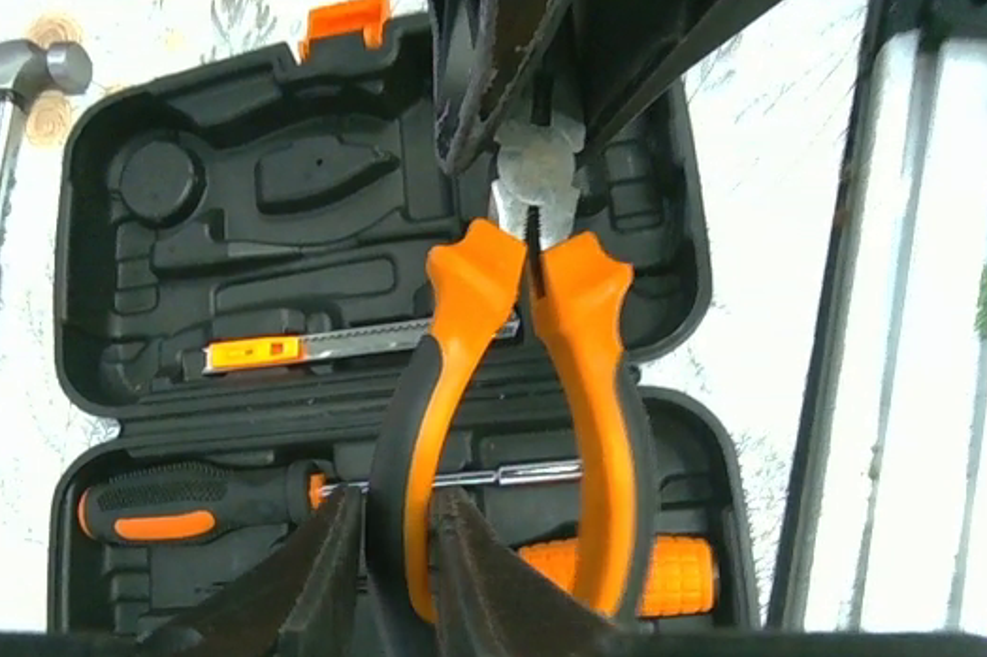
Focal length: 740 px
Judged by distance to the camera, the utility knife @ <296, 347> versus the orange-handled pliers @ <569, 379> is farther.
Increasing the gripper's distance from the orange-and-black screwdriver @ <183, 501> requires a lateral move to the right.
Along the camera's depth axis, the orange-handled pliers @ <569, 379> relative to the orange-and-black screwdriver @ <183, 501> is closer.
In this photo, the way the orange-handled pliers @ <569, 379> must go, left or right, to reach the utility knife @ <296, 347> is left.
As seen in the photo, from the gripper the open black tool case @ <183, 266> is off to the left.
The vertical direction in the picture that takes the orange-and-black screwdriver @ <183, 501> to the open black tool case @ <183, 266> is up.
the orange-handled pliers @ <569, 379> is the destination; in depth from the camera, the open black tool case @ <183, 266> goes closer
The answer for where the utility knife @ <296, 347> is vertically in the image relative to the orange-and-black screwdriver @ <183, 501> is up.
